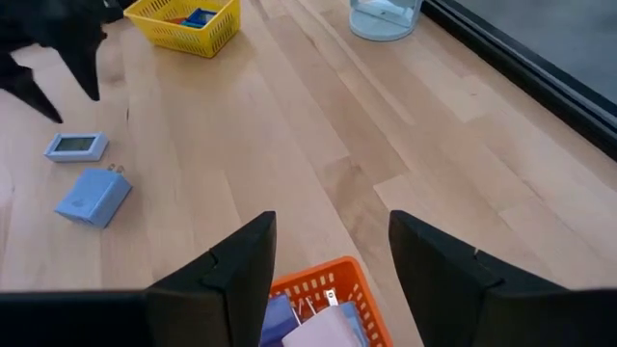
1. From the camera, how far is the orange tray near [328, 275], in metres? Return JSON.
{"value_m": 0.237}
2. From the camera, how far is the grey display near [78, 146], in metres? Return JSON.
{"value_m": 0.383}
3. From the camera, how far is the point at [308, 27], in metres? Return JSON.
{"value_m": 0.515}
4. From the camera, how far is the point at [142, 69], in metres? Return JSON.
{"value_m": 0.486}
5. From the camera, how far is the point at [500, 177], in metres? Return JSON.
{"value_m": 0.326}
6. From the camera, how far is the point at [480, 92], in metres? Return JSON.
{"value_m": 0.400}
